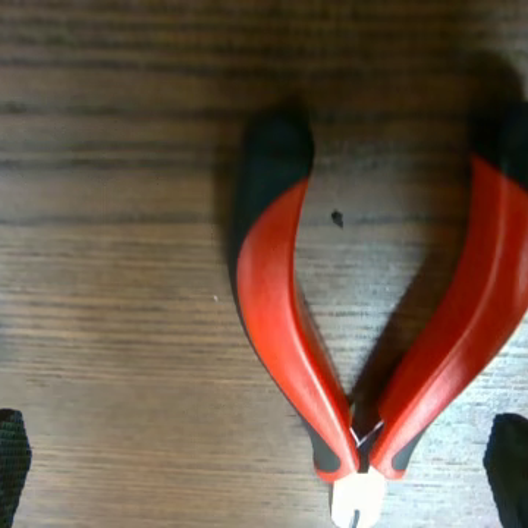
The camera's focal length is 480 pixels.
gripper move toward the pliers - 3.6 cm to the right, 5.9 cm up, 0.5 cm back.
